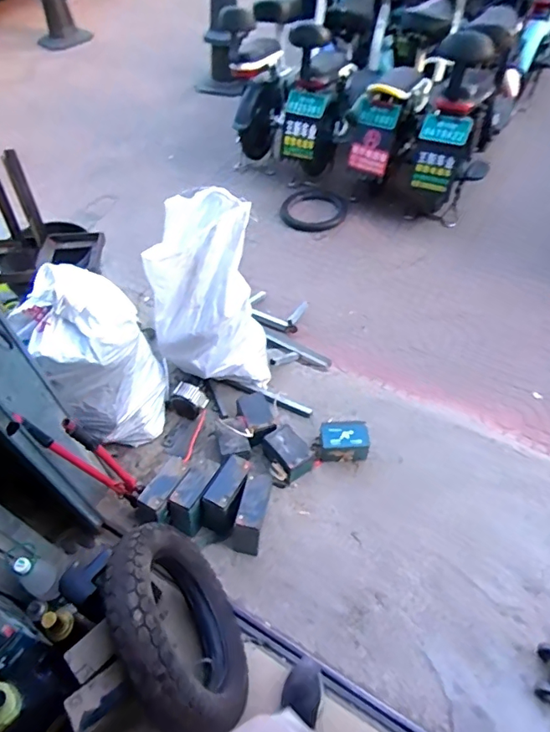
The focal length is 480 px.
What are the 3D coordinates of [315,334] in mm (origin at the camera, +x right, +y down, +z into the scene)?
(167, -130, 2094)

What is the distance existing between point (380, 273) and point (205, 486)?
56.55 inches

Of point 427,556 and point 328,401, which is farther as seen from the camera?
point 328,401

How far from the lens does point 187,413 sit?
1707 mm

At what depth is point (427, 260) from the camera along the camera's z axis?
2415 mm

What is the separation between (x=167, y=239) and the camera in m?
1.504

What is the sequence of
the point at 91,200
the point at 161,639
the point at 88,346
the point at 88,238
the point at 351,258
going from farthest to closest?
the point at 91,200 → the point at 351,258 → the point at 88,238 → the point at 88,346 → the point at 161,639

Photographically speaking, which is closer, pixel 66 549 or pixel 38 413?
pixel 38 413

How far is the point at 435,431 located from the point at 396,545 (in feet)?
1.599

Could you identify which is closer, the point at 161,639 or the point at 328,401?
the point at 161,639

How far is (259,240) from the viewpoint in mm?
2504

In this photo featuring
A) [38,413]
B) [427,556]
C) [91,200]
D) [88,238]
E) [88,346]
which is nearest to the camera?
[38,413]

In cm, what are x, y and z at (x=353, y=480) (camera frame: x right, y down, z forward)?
(25.8, 38.1, 159.5)

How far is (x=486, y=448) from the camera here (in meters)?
1.716

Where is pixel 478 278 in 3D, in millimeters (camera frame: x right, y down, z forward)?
(924, -394, 2338)

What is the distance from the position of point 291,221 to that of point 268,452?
1.420 m

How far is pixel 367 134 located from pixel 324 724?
230.3cm

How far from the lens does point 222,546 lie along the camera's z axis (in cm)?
138.2

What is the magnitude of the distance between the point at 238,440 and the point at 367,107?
5.632ft

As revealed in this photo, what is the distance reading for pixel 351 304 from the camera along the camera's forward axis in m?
2.242

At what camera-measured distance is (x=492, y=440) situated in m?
1.743

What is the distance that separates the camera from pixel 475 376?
6.459 ft

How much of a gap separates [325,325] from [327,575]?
1.113m
